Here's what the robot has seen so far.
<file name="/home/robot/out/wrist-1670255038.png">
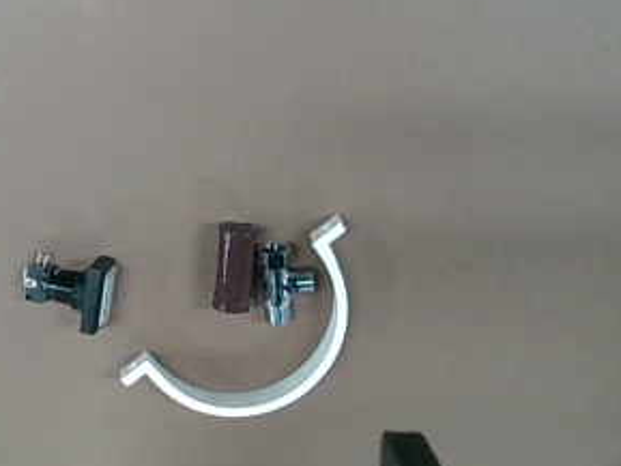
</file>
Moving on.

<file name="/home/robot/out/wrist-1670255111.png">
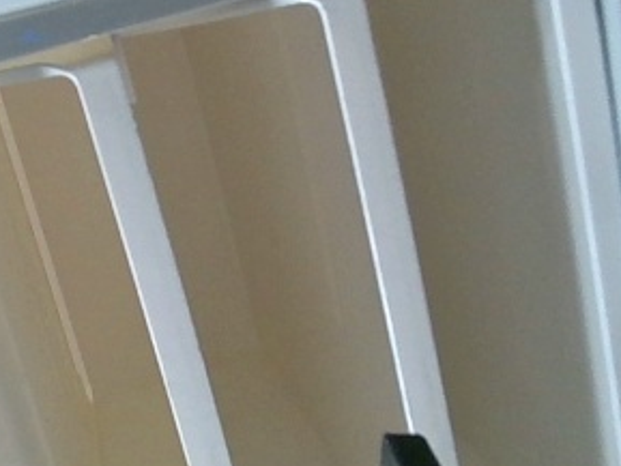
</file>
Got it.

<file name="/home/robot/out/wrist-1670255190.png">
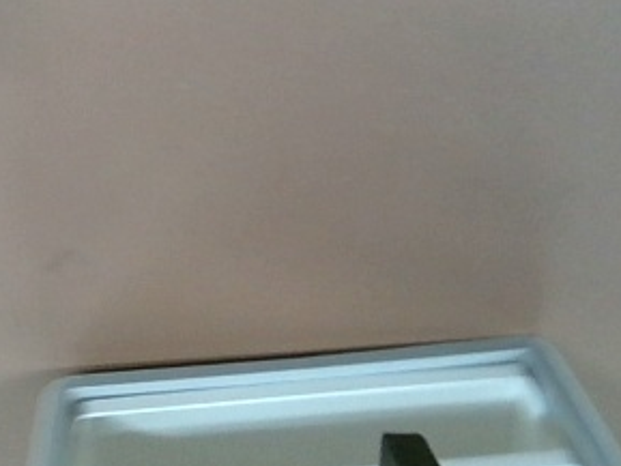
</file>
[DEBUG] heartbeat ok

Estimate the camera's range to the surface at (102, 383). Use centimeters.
47.1 centimetres.
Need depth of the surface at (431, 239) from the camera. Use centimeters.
46.1 centimetres.
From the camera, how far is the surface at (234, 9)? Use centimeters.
37.3 centimetres.
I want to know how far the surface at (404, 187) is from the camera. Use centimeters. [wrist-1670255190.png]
44.0 centimetres.
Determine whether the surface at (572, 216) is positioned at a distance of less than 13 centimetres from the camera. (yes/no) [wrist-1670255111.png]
No.
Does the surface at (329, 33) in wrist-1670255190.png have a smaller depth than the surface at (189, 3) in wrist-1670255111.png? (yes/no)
No.
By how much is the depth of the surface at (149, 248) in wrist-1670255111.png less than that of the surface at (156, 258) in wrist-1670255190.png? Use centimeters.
21.6 centimetres.
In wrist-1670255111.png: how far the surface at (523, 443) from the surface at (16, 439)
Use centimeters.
20.4 centimetres.
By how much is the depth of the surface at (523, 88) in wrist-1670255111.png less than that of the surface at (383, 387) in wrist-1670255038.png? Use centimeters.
39.3 centimetres.
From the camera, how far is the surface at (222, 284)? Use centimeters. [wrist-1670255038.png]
59.5 centimetres.
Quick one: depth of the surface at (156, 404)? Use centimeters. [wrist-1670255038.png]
63.7 centimetres.
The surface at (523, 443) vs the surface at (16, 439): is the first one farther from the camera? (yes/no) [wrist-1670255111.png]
Yes.
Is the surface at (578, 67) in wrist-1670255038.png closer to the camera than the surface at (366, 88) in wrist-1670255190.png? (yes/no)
No.
